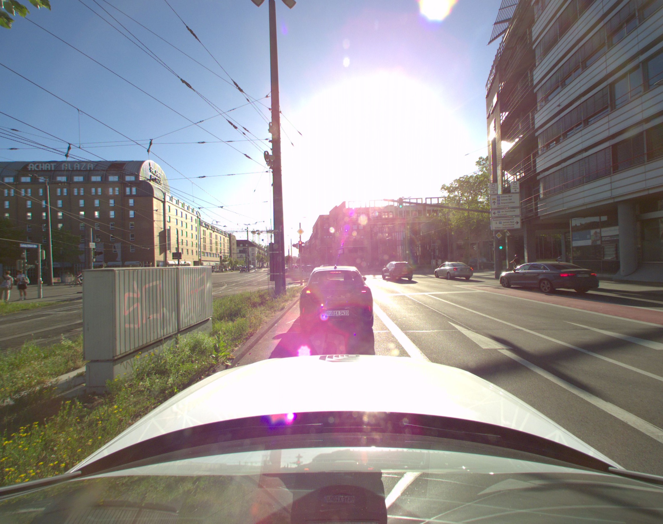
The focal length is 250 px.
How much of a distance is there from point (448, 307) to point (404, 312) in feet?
5.79

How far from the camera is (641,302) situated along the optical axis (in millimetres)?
8398

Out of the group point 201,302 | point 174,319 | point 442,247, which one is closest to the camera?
point 174,319

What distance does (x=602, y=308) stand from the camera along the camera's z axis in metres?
7.61

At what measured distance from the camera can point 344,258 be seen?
75925 mm

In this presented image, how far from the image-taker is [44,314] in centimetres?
996

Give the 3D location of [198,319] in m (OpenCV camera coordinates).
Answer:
(-2.61, 1.12, 4.72)

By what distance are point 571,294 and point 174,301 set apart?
14.0 metres

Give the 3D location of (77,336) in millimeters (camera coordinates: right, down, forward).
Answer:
(-6569, 1896, 6312)

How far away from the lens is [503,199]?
20.1 m

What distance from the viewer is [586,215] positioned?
1732cm

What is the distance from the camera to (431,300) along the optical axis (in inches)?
379

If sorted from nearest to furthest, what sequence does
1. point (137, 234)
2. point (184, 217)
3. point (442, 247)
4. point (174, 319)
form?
point (174, 319), point (137, 234), point (442, 247), point (184, 217)

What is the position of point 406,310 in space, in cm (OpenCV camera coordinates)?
(220, 154, 778)

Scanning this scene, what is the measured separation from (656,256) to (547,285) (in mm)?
7022

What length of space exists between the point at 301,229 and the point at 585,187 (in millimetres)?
17801

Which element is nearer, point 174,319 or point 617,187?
point 174,319

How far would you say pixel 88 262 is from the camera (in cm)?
5874

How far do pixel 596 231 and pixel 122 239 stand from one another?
80.5m

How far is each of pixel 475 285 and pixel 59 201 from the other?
8714 cm

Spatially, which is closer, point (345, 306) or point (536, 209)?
point (345, 306)

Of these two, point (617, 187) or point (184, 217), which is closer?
point (617, 187)

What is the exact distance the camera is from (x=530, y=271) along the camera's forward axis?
12.1 m
